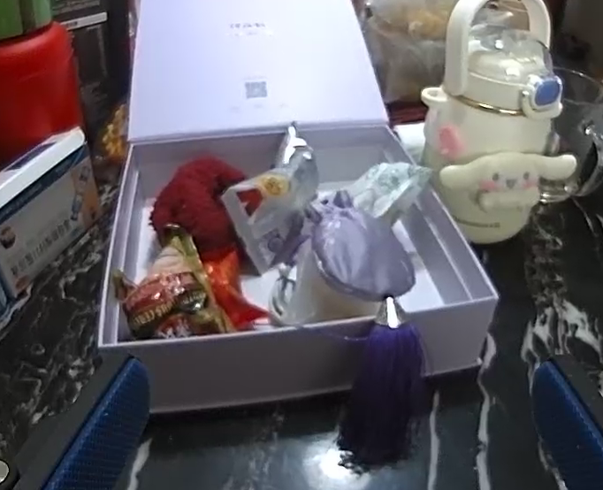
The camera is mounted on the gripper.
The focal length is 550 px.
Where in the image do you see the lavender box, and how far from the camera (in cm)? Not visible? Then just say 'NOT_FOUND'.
(264,363), 29 cm
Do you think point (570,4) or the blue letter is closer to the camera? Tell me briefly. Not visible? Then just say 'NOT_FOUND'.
NOT_FOUND
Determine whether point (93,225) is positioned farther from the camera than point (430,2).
no
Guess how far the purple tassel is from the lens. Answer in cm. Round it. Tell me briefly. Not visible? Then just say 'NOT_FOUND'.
About 26 cm.
